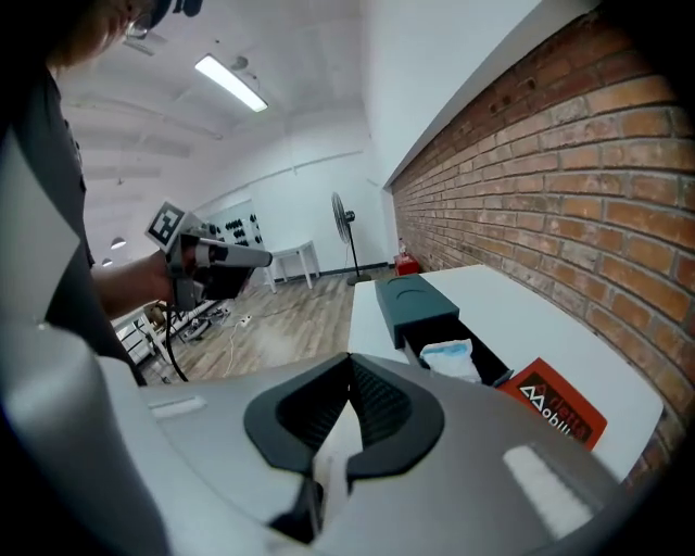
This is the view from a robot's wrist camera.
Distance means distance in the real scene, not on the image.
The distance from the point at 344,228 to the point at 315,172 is one hundred twenty-three centimetres.
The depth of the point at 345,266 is three hundred thirteen centimetres.
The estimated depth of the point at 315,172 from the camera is two hundred fifty-four centimetres.
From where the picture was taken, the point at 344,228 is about two hundred thirty-five centimetres away.
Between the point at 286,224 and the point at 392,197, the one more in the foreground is the point at 392,197.
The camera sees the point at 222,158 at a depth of two hundred forty-seven centimetres.
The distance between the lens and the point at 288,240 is three hundred four centimetres.
